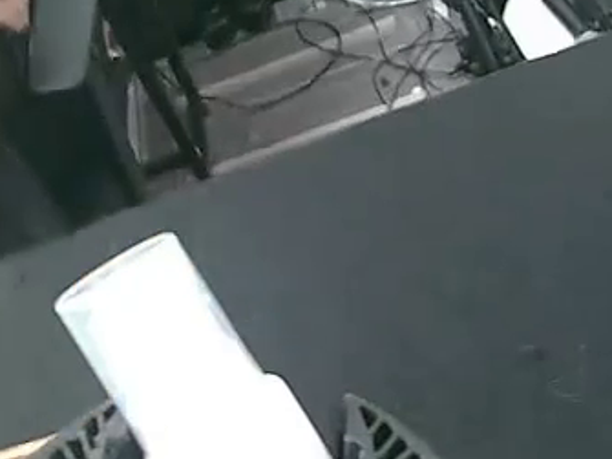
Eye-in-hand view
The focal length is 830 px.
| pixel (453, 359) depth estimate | 36.9 cm |
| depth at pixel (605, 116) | 41.2 cm |
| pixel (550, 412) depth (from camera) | 34.3 cm |
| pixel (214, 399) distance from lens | 11.5 cm |
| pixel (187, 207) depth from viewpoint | 47.0 cm |
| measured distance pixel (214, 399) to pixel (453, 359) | 26.8 cm |
